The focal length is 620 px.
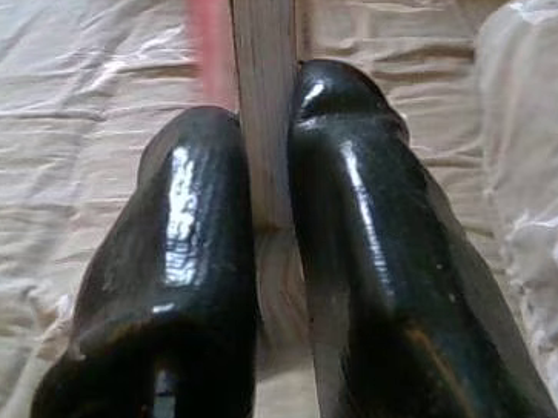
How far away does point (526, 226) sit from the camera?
0.466 m

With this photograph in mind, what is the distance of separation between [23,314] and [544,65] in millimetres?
475

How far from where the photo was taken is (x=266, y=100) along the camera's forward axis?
0.079m

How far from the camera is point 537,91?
515 mm

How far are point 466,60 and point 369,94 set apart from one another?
2.102ft

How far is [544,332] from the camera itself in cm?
42.3

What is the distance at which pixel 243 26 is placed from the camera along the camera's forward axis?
2.98 inches

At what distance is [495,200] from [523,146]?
1.93 inches

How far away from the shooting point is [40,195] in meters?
0.578

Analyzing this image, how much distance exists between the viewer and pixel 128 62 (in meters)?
0.709

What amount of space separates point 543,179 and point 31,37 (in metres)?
0.614

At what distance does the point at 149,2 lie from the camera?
787mm

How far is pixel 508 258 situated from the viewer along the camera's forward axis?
0.482 m

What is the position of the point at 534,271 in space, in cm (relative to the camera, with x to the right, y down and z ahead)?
(17.8, 4.3, 44.5)

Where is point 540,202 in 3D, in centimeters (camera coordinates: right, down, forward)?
(19.1, -0.6, 46.3)

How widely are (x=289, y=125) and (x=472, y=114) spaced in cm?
57.7

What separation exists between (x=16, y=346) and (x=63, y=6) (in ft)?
1.639

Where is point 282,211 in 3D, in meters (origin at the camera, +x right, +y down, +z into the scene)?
(0.000, 0.000, 0.083)
